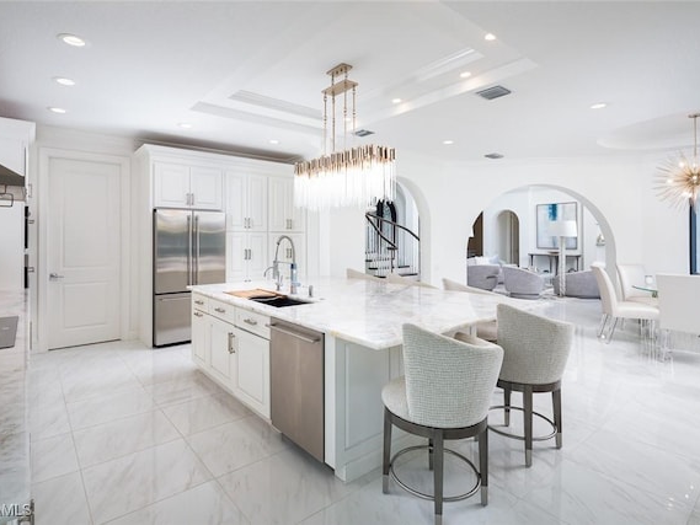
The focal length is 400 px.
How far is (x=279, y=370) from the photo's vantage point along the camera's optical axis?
2.50 metres

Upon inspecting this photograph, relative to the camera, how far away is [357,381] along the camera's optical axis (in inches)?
87.0

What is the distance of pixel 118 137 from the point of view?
491cm

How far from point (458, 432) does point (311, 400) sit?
818mm

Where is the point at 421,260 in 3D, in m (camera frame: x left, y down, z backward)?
(-1.22, -0.04, -6.86)

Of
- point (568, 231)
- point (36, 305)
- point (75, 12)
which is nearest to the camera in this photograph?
point (75, 12)

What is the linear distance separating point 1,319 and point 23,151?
2.17 metres

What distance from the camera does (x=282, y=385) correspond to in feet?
8.14

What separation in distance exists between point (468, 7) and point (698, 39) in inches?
63.9

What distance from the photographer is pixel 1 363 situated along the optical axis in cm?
159

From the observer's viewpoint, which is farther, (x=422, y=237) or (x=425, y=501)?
(x=422, y=237)

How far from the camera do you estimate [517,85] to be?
3.37 m

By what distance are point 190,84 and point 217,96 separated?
429mm

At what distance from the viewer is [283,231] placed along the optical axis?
585 cm

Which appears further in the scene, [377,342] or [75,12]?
[75,12]

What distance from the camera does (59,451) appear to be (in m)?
2.42

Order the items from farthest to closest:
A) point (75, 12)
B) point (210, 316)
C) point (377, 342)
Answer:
point (210, 316) → point (75, 12) → point (377, 342)

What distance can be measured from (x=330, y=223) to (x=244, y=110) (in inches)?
90.7

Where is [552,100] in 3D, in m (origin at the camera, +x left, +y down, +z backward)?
(-1.89, -1.51, -3.75)

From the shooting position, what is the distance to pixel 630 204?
650cm

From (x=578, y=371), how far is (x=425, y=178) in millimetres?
3687

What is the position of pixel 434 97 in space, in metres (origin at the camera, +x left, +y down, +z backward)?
(-0.80, -1.57, -3.79)

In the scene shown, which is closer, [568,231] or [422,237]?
[422,237]
